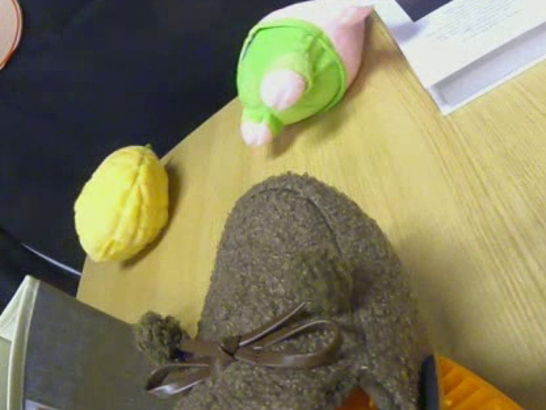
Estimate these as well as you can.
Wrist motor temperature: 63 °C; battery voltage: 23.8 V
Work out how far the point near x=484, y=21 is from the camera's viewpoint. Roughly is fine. Roughly 12 inches
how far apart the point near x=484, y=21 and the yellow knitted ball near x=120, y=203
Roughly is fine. Roughly 19 inches
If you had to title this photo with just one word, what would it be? Plushies
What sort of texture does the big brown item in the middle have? Fuzzy and nubby
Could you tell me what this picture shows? Several soft toy-like items, including a fuzzy brown one, a yellow one and a pink and green one, sit on a wooden table with some box-like objects near the edges.
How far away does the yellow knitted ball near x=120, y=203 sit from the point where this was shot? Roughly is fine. Roughly 21 inches
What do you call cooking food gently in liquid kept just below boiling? Simmering
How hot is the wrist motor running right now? 63 °C
